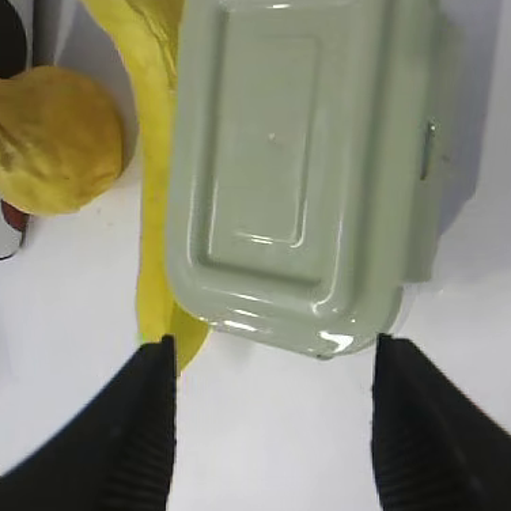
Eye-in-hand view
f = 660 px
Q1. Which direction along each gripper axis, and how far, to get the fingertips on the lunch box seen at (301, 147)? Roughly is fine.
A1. 0 inches to the right / 0 inches up / 5 inches forward

